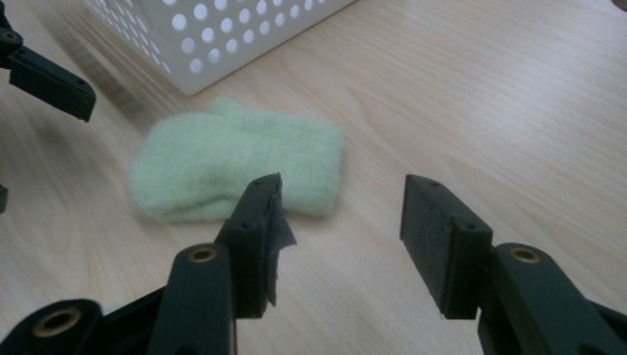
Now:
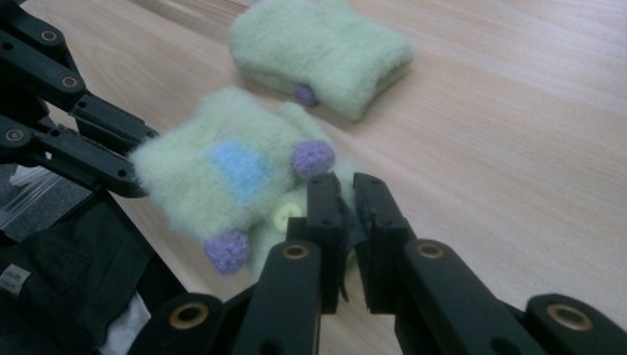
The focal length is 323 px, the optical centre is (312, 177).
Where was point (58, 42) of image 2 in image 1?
moved
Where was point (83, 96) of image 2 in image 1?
moved
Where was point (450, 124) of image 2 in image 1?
[362, 330]
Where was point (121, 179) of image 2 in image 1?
moved
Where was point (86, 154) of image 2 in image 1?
moved
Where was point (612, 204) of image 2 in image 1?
out of view
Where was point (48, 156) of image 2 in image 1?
moved
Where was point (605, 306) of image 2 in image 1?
out of view
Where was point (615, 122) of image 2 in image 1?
out of view
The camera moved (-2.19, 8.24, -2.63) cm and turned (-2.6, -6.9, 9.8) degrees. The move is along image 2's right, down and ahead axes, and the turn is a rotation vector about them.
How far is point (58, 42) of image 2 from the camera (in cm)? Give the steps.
Match in image 1: it moved, so can't triangulate
Depth by eye ≈ 13.7 cm
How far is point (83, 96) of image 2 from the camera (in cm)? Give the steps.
Match in image 1: it moved, so can't triangulate
Depth by eye ≈ 13.5 cm
